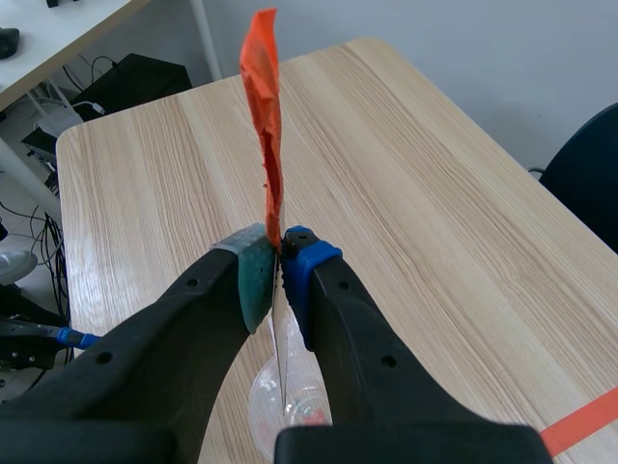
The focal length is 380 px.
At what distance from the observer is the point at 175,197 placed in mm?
520

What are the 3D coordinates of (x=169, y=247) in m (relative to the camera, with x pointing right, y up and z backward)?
(-0.183, -0.023, -0.475)

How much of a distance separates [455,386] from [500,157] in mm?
333

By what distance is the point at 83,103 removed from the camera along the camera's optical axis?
106.0cm

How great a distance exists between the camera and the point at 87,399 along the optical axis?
55 millimetres

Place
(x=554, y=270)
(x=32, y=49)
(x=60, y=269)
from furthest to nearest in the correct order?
1. (x=60, y=269)
2. (x=32, y=49)
3. (x=554, y=270)

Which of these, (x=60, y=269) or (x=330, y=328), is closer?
(x=330, y=328)

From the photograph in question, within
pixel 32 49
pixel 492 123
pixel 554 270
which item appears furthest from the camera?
pixel 492 123

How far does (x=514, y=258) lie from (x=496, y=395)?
0.533 feet

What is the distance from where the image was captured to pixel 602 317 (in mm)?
401

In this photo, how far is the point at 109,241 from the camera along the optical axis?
485mm

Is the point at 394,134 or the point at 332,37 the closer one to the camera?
the point at 394,134

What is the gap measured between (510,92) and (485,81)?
2.56 inches

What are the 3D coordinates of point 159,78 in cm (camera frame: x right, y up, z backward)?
(-46.2, 44.9, -111.4)

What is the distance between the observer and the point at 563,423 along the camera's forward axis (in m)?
0.346

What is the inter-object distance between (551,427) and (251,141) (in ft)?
1.651

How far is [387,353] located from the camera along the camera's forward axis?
0.068 meters

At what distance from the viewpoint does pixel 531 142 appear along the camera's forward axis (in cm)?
97.9

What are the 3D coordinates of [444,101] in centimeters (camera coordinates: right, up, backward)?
(20.9, 20.7, -60.8)

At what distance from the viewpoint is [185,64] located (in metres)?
1.338

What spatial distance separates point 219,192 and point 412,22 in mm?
693

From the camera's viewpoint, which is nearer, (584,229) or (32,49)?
(584,229)

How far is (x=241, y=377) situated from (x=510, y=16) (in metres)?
0.875
